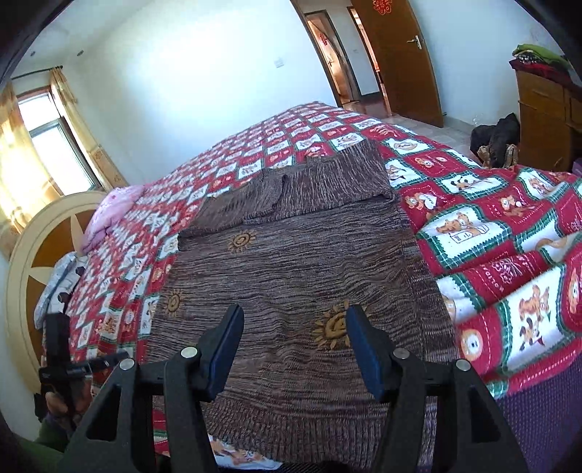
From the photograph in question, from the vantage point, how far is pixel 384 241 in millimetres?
237

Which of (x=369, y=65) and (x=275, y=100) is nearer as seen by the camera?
(x=275, y=100)

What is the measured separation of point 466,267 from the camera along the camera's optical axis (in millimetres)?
161

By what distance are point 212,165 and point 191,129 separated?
1615 millimetres

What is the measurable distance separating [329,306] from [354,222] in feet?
0.408

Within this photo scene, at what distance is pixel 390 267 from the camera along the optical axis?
0.201 meters

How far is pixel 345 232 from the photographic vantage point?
0.912 feet

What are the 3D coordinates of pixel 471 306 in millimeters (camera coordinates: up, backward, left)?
(-42, -124, -133)

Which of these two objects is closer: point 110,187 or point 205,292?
point 205,292

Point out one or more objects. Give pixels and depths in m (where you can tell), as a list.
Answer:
- floor (447, 132): 1.540 m
- wooden cabinet (546, 120)
- door (400, 58)
- pink pillow (108, 211): 1.167 m
- brown knit sweater (291, 262): 0.280 m

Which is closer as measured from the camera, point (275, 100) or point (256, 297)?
point (256, 297)

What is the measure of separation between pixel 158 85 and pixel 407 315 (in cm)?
275.7

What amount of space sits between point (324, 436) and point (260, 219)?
31.7cm

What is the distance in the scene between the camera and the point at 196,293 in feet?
1.024

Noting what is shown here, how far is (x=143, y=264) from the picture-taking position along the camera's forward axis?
479 mm

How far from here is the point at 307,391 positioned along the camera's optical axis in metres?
0.141

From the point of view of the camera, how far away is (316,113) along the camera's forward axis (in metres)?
0.877

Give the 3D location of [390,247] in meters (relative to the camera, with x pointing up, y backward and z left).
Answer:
(0.004, -0.222, -0.102)
